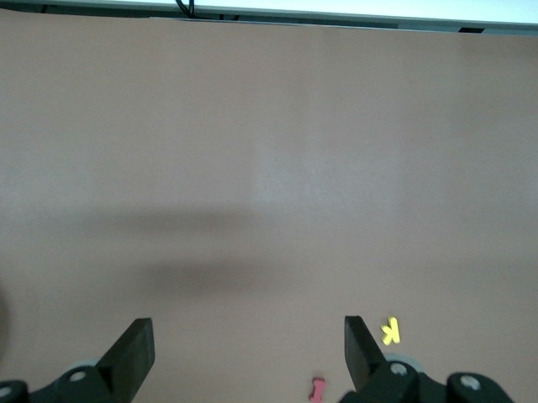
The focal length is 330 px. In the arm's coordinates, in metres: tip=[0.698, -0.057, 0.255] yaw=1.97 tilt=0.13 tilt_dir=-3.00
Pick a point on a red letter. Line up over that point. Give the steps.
Red letter: pixel (317, 389)
Where the gripper would land: (254, 252)
Error right in the image: about 0.079 m
Error up in the image: about -0.180 m
Image right, in the arm's axes = (cos(yaw), sin(yaw)) = (cos(1.97), sin(1.97)) = (-0.389, 0.921)
Image up, in the arm's axes = (-sin(yaw), cos(yaw)) = (-0.921, -0.389)
Move = error right * image right + error up * image up = 0.079 * (-0.389, 0.921) + (-0.180) * (-0.921, -0.389) = (0.135, 0.143) m
Goal = tip + move = (0.698, -0.057) + (0.135, 0.143) = (0.833, 0.086) m
Length of the move = sqrt(0.135^2 + 0.143^2) = 0.197 m
Lined up to begin with (within 0.02 m)? 0.197 >= 0.02, so no
